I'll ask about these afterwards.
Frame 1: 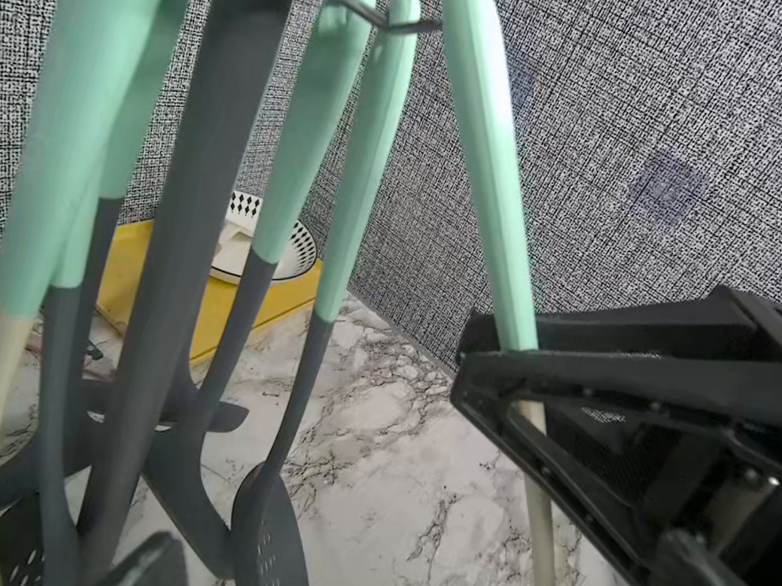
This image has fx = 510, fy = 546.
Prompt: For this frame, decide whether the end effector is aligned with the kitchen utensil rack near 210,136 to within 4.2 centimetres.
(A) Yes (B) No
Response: B

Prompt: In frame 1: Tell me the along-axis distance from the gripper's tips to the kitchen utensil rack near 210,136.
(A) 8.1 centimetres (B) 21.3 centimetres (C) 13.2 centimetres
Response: A

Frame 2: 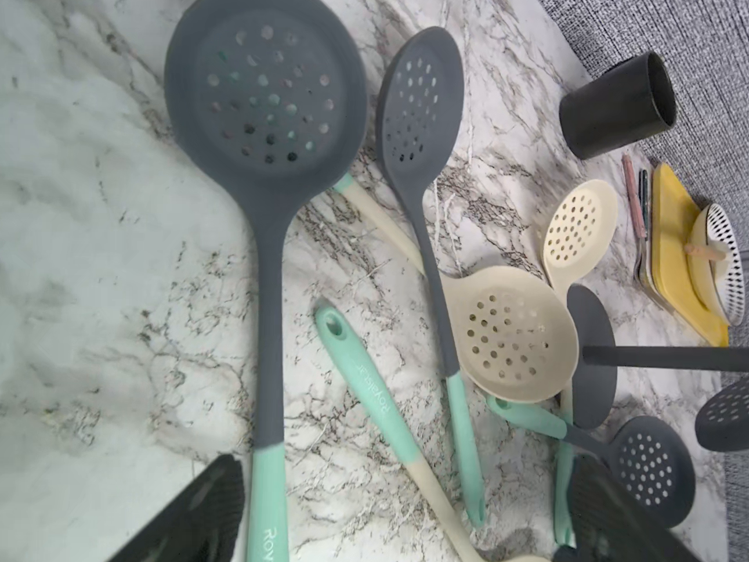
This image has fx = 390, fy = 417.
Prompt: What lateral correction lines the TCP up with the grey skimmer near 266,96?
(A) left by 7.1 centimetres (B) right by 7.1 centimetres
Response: A

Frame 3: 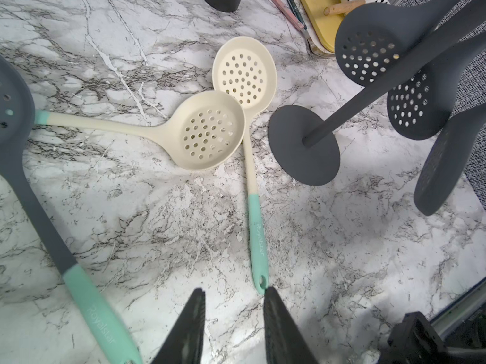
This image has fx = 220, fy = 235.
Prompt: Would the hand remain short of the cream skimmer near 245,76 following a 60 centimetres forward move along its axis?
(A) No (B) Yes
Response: A

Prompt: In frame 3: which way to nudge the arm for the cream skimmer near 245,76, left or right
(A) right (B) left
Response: A

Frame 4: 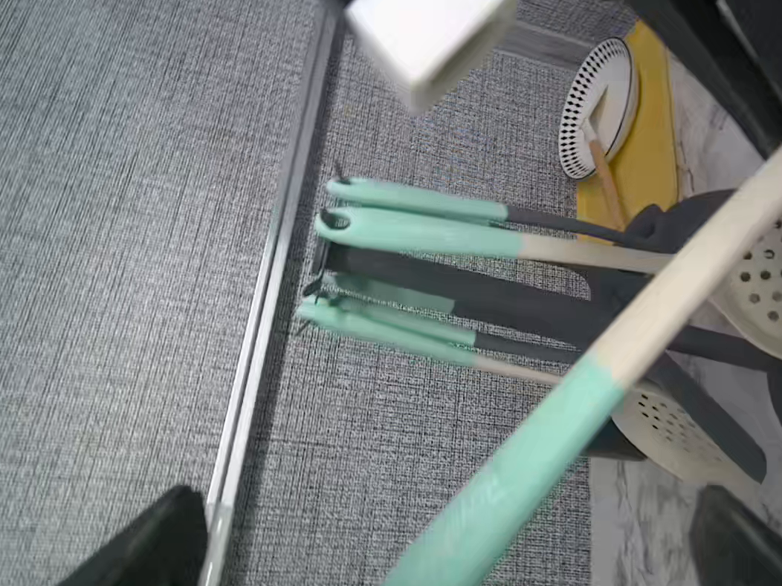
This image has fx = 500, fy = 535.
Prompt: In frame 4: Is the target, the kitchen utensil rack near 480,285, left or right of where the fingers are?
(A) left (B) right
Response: B

